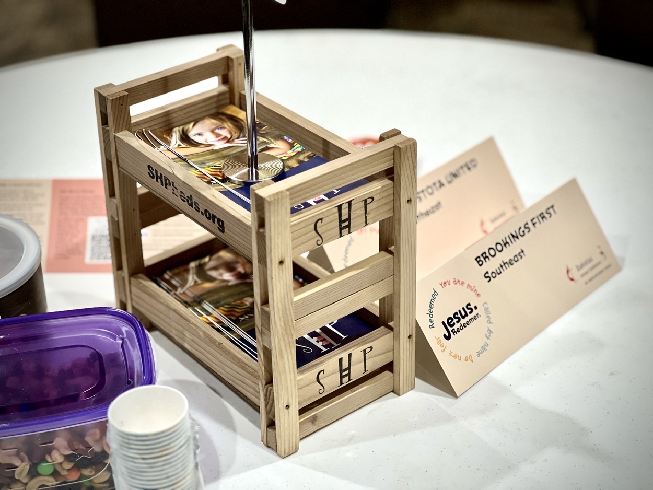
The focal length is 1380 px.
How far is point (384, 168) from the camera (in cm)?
128.3
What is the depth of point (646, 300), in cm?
153.2
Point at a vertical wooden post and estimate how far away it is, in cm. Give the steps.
Position in the image: (281, 315)
Opposite edges: (273, 194), (287, 455)
Size in the image = √((287 − 273)² + (455 − 194)²) = 261 px
True size ≈ 23.7 cm
Depth = focal length × true size ÷ size in the image = 1380 × 23.7 ÷ 261 = 125.3 cm
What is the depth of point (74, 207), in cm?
168.4
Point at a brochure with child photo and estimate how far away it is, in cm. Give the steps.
Position in the image: (235, 304)
Opposite edges: (164, 272), (347, 343)
Size in the image = √((347 − 164)² + (343 − 272)²) = 196 px
True size ≈ 20.6 cm
Depth = focal length × true size ÷ size in the image = 1380 × 20.6 ÷ 196 = 145.0 cm
